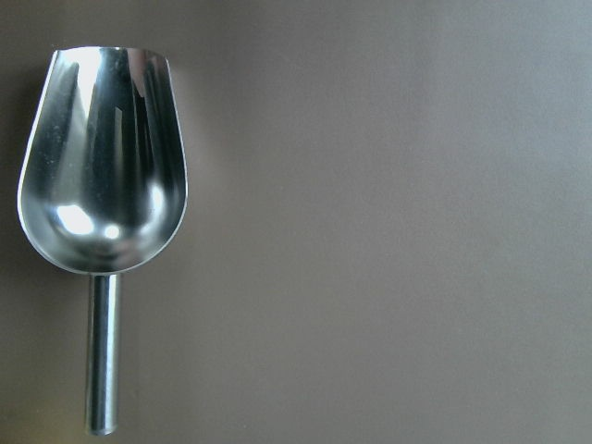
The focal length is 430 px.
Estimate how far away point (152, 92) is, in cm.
27.5
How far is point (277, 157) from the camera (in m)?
0.30
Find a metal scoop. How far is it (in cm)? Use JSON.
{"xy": [101, 184], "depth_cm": 27.5}
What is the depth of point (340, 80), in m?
0.30
